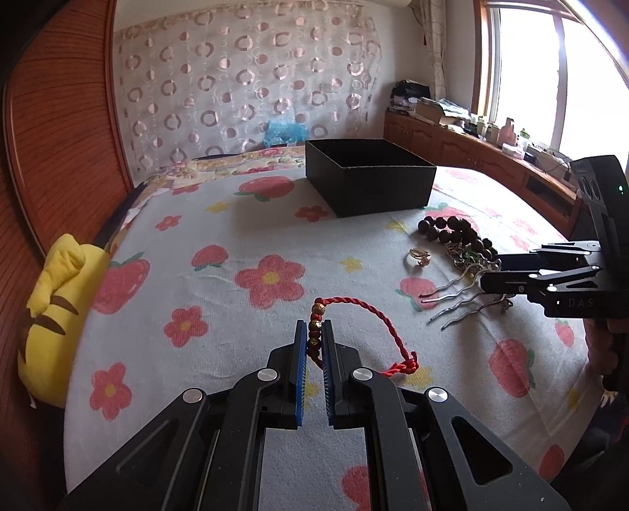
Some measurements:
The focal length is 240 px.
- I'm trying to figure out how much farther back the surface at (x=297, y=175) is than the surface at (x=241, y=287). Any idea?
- Around 16.8 cm.
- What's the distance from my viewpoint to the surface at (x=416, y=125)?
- Around 161.8 cm.
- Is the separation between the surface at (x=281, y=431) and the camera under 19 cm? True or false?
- True.
